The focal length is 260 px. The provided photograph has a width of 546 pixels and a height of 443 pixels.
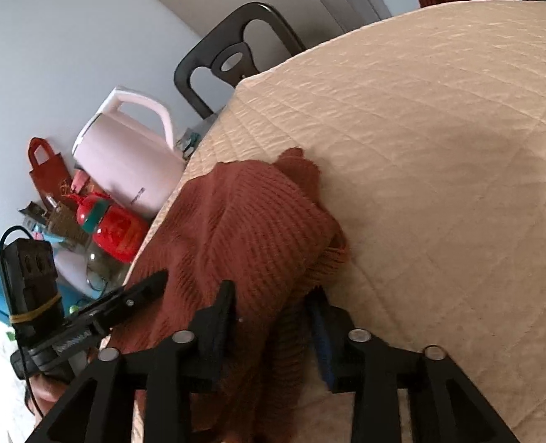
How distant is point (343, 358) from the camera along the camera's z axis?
7.3 centimetres

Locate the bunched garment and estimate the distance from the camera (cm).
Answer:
(255, 236), 12.9 cm

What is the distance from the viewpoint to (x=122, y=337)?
16.6cm

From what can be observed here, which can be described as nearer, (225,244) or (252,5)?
(225,244)

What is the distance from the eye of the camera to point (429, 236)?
104 millimetres

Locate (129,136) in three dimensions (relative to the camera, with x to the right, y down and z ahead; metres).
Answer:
(-0.236, -0.141, 0.360)

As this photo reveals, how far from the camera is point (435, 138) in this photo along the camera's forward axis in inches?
5.07

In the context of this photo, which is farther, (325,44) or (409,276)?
(325,44)

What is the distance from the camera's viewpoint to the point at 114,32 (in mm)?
644

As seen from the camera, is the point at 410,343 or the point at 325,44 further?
the point at 325,44

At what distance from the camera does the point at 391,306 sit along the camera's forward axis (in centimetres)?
9.9

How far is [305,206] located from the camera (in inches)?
5.00

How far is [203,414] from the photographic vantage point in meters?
0.084

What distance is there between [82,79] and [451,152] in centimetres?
99.2

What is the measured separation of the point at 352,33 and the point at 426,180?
365mm

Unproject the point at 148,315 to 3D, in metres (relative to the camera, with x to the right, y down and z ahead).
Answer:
(-0.093, 0.071, 0.168)

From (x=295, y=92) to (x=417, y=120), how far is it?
200 millimetres

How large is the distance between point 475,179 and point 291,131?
0.186 meters
